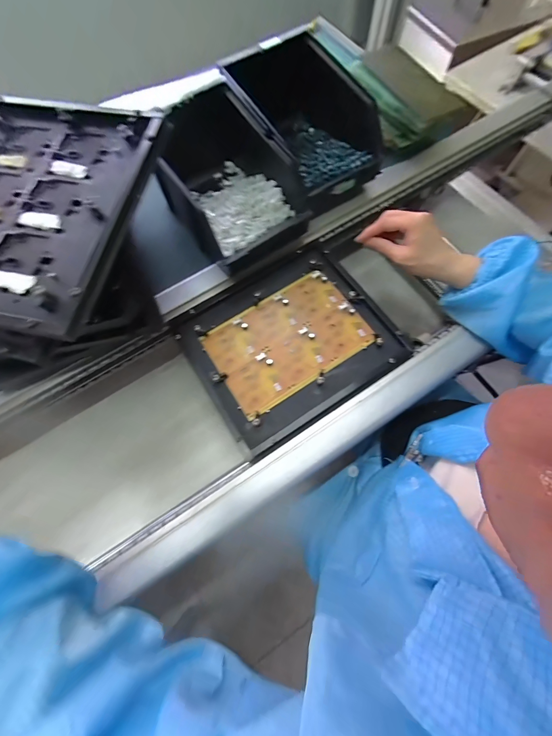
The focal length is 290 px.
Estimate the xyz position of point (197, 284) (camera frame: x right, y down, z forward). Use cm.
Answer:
(-12.1, -13.0, 45.1)

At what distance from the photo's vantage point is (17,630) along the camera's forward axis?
0.695 ft

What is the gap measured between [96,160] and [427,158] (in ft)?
1.696

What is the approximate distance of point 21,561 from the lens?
0.236 meters

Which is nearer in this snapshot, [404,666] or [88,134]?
[404,666]

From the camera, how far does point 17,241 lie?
0.282 m

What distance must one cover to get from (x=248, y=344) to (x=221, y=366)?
49mm

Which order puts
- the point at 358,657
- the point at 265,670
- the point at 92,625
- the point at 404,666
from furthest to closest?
1. the point at 265,670
2. the point at 92,625
3. the point at 358,657
4. the point at 404,666

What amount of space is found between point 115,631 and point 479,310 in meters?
0.526

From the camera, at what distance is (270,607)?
919mm

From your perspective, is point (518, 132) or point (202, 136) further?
point (518, 132)

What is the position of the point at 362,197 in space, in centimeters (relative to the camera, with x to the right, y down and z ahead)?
(14.4, -28.5, 48.4)

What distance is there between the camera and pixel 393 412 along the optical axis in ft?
1.222

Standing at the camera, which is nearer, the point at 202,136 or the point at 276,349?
the point at 276,349

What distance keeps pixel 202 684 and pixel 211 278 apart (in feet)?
1.491

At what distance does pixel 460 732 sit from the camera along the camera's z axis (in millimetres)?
125

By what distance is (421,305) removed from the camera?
54.7cm

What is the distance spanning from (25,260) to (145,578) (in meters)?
0.342

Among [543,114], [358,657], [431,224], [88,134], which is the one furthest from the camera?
[543,114]

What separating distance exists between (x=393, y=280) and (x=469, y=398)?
10.42 inches

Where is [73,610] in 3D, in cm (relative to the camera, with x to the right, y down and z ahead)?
(-18.6, 22.3, 26.7)

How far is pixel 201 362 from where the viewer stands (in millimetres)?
406

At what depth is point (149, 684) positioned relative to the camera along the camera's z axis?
8.81 inches
